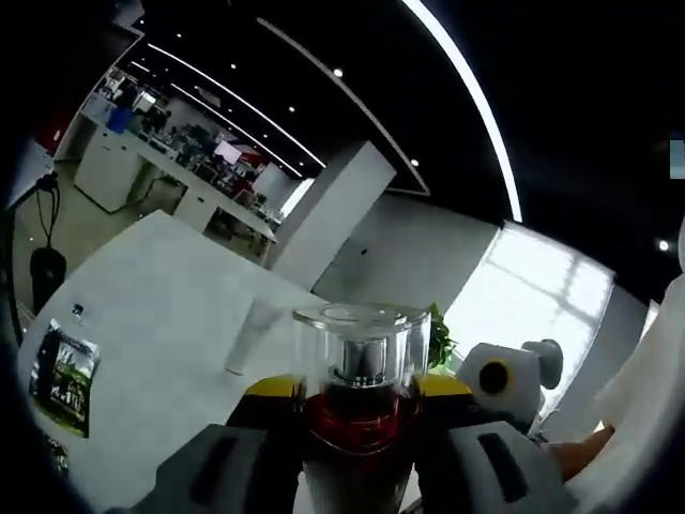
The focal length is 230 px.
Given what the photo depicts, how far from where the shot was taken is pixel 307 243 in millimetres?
2864

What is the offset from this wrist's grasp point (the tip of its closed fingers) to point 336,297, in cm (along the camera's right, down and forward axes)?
(-25.2, 37.8, 342.7)

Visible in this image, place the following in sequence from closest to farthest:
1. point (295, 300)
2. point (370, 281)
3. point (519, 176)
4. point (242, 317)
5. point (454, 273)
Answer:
point (242, 317)
point (295, 300)
point (519, 176)
point (454, 273)
point (370, 281)

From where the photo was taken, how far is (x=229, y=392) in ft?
1.000

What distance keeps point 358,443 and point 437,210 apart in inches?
136.01

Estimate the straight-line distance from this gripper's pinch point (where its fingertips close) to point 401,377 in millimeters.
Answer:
52

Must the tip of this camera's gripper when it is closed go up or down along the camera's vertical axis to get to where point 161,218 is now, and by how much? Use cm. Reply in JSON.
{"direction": "up", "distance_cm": 25.3}

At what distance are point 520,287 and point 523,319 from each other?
37.1cm

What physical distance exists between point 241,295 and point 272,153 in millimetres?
5500

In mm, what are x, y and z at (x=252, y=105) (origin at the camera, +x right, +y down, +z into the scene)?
(-2001, -3268, 3277)

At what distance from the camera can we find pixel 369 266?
11.296ft

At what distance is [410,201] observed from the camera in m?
3.518

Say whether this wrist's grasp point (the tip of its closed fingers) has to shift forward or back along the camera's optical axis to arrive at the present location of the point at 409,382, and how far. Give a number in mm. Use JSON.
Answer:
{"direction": "back", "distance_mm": 44}

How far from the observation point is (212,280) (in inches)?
23.80

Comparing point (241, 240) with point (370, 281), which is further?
point (241, 240)

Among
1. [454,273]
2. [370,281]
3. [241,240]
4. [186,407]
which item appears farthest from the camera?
[241,240]

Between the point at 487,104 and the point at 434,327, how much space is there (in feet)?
5.072

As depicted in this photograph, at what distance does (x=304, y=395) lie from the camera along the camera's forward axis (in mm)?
84

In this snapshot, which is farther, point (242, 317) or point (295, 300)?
point (295, 300)

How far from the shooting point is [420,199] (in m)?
3.422

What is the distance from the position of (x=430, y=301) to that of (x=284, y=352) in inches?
93.74

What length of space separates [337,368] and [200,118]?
641.7 centimetres

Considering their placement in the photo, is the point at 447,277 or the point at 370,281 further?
the point at 370,281

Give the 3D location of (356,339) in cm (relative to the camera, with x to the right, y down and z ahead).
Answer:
(0.1, 2.4, 7.5)

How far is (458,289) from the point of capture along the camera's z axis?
2483 mm

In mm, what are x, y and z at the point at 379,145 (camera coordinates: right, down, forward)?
(378, -1769, 2844)

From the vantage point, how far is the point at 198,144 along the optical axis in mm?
3587
